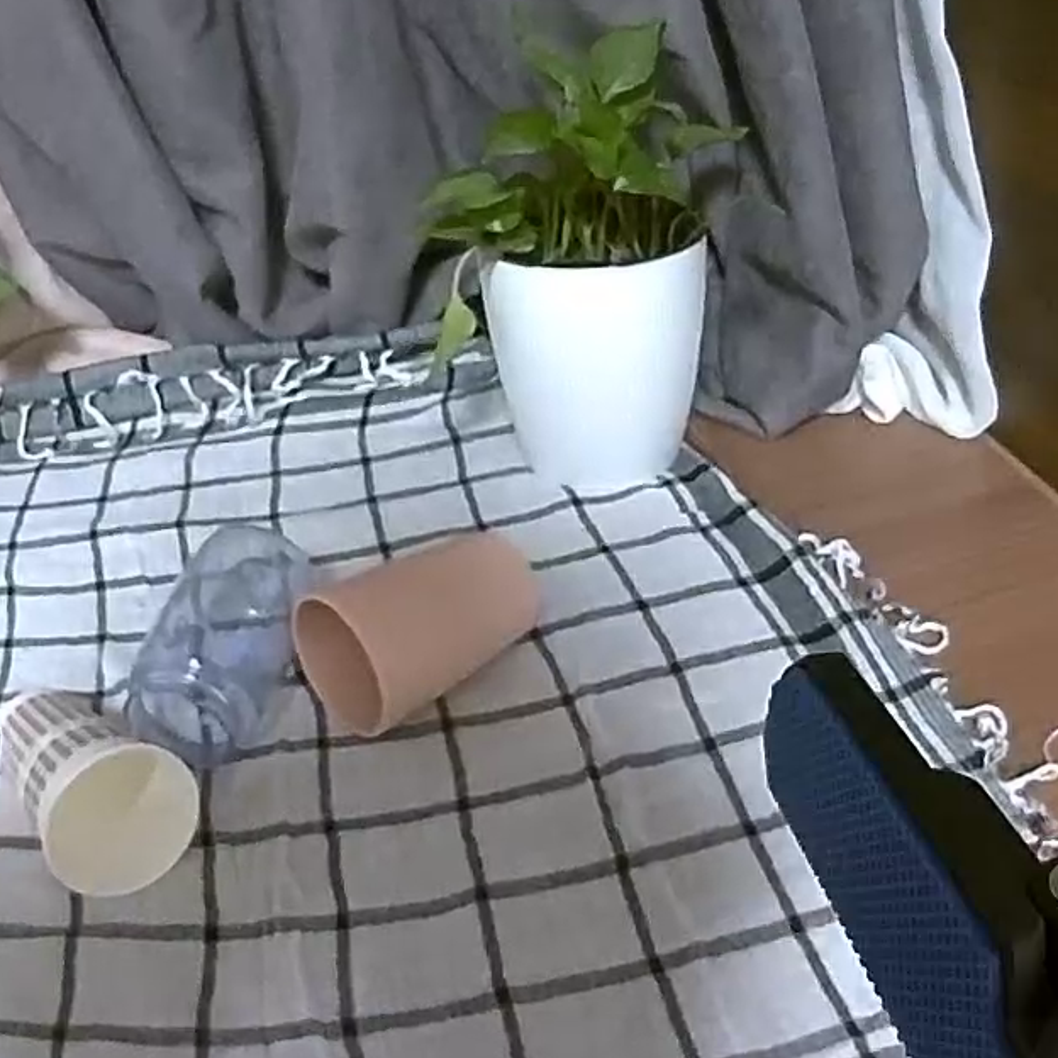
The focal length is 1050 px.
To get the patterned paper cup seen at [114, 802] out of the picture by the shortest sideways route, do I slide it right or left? Left.
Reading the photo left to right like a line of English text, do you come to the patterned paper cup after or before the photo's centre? Before.
